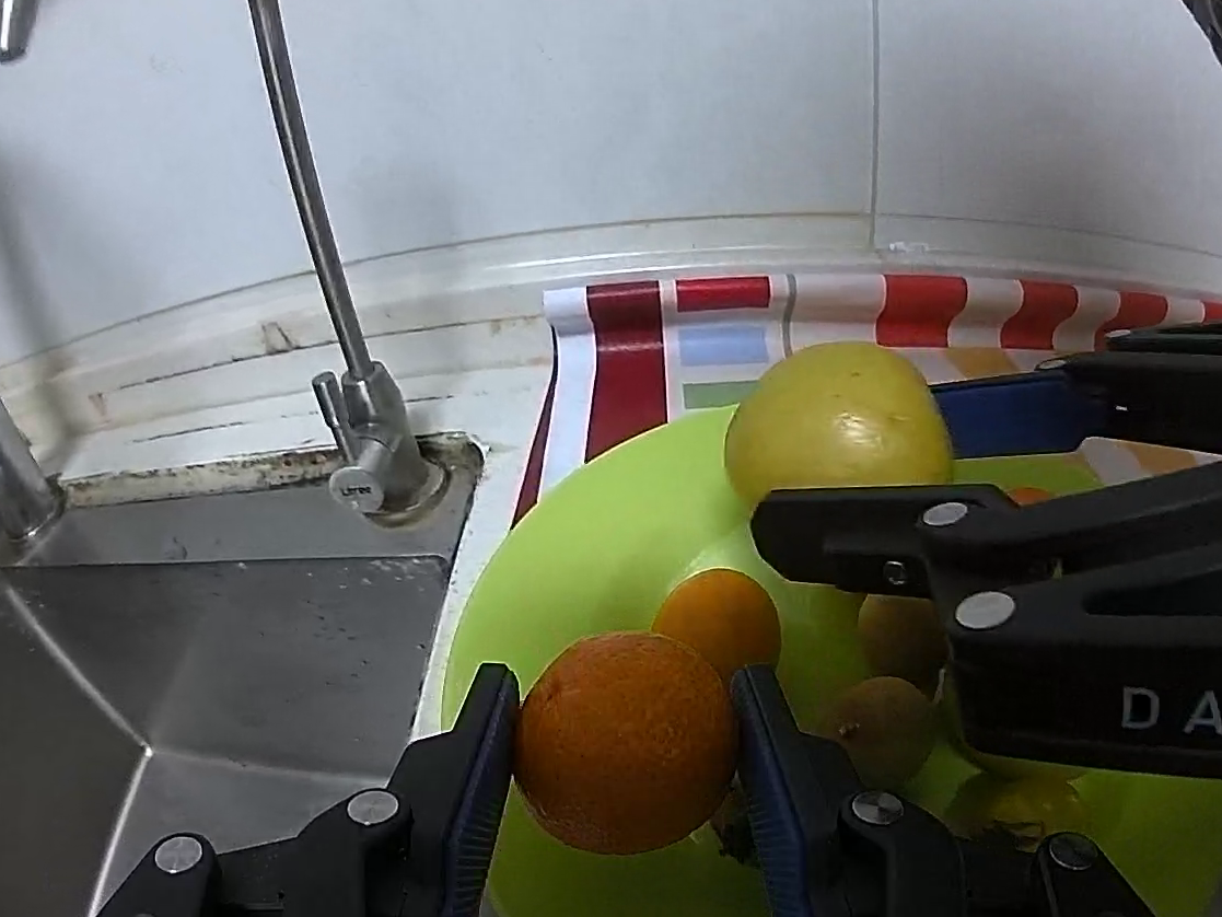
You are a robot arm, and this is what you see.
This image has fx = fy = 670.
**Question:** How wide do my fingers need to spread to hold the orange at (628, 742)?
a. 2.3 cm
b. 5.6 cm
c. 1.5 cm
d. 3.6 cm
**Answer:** d

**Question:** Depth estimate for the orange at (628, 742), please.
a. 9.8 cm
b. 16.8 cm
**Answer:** a

